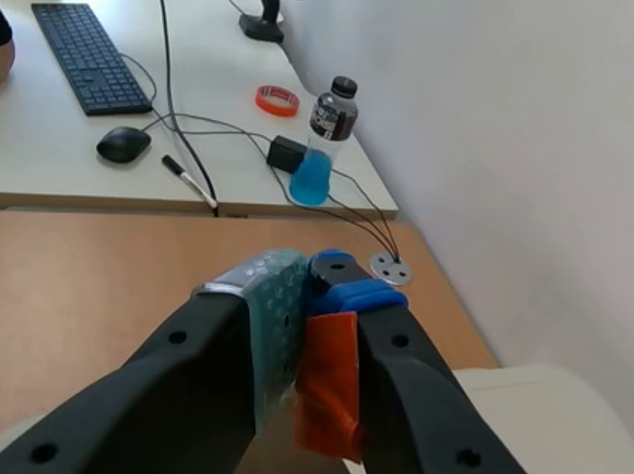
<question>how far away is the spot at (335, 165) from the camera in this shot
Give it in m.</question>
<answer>1.125 m</answer>
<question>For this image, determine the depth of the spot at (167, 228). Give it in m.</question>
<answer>0.885 m</answer>
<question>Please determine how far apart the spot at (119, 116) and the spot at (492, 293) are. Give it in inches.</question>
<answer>27.3 in</answer>
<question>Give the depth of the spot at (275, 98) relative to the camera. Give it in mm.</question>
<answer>1228 mm</answer>
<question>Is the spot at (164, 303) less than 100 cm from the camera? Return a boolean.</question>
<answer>True</answer>
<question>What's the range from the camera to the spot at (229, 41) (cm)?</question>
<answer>139.6 cm</answer>
